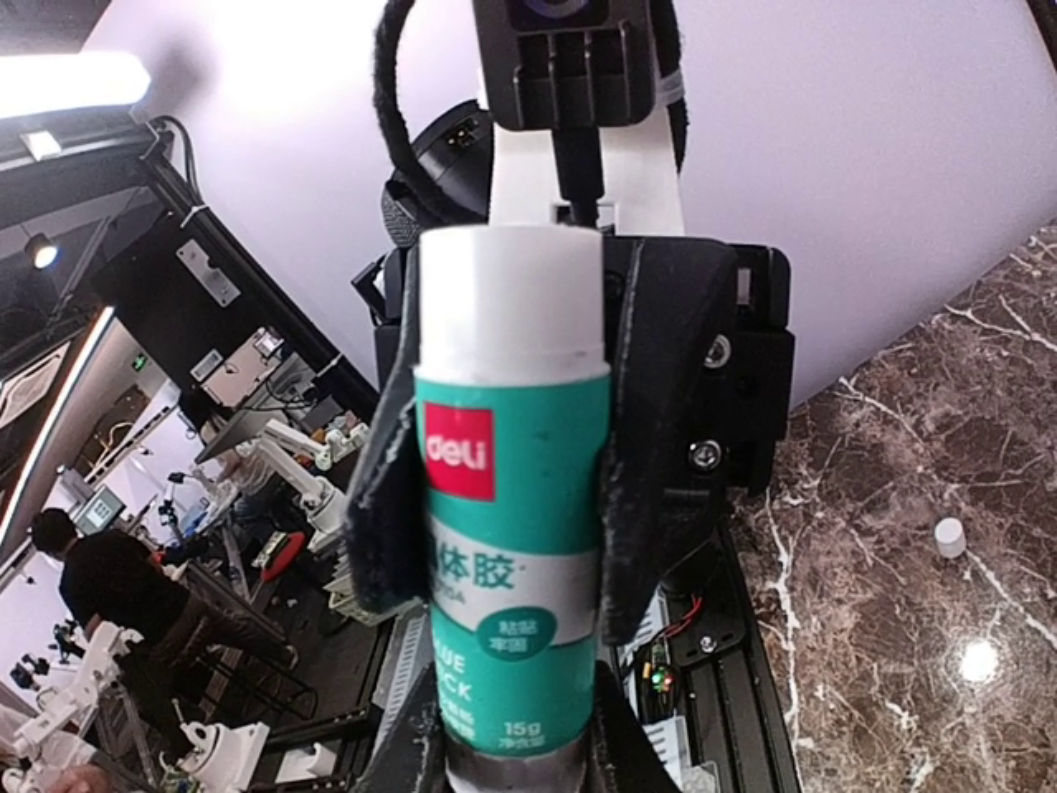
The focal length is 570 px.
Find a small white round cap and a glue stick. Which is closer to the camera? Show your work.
Small white round cap: at (948, 529), depth ≈ 33.3 cm
Glue stick: at (512, 375), depth ≈ 5.7 cm
Depths: 5.7 < 33.3
Answer: glue stick
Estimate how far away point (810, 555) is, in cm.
44.3
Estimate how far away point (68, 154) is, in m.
0.387
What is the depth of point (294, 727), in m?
0.717
